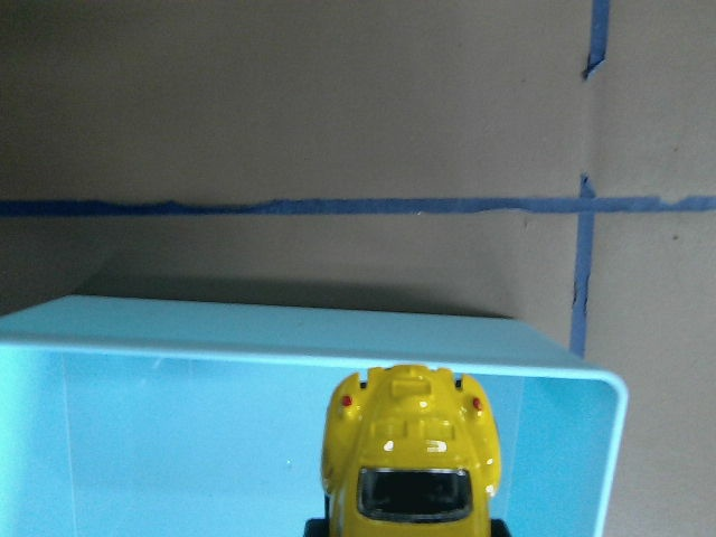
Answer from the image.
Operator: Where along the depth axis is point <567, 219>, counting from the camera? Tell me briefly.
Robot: Estimated at 32 cm.
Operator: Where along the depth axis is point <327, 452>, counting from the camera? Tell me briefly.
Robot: Estimated at 13 cm.
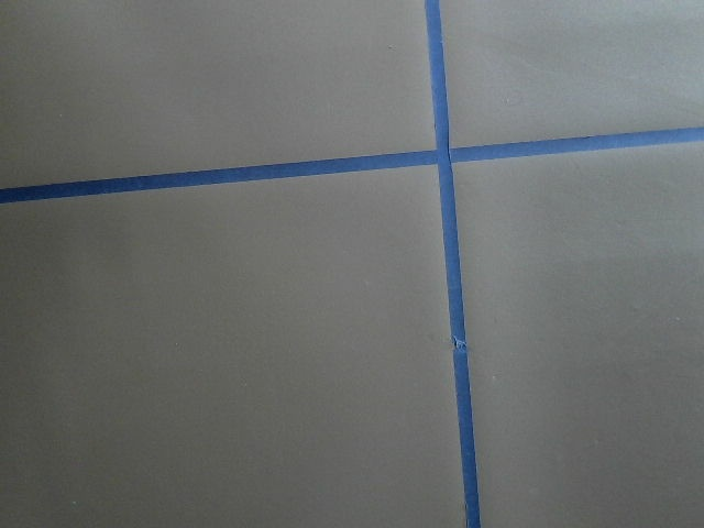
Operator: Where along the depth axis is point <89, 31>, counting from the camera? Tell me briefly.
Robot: Estimated at 36 cm.
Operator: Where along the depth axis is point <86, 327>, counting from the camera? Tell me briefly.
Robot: Estimated at 37 cm.
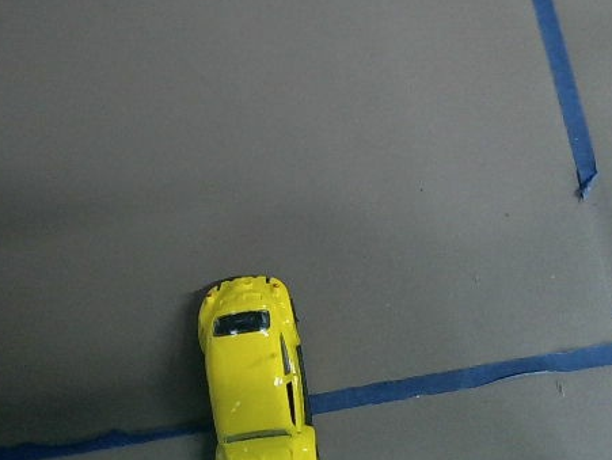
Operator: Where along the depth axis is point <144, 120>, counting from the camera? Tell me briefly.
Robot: Estimated at 33 cm.
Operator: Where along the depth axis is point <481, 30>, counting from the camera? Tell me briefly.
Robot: Estimated at 32 cm.
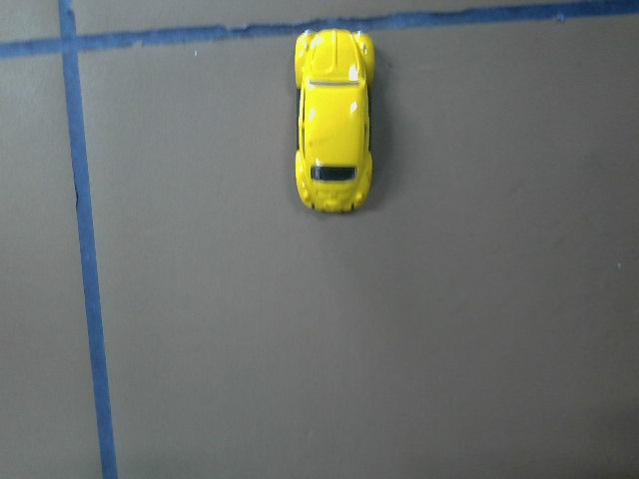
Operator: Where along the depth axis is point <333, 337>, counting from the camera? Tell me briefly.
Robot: Estimated at 30 cm.
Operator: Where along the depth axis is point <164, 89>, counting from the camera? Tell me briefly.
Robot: Estimated at 30 cm.
